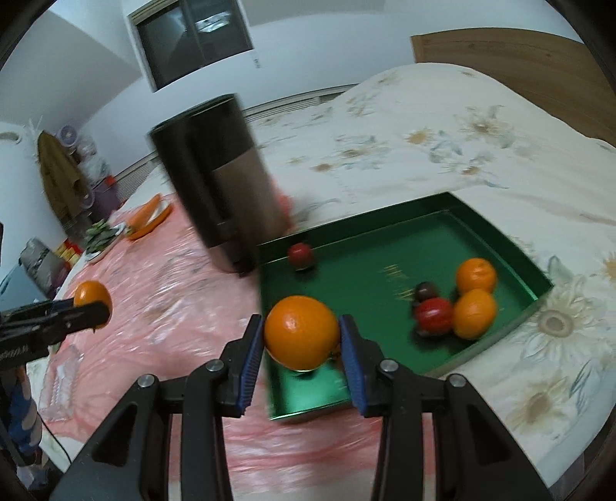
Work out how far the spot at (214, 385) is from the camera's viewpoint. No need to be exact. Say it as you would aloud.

Three inches

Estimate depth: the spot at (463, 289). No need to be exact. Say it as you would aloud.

Seven inches

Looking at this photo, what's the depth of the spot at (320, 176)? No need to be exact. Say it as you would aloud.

Nineteen inches

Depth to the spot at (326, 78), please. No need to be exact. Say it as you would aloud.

Sixty inches

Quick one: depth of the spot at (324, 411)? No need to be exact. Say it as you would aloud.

Six inches

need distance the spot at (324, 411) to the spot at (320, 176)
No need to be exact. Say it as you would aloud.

Seventeen inches

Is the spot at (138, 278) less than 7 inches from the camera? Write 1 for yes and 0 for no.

0

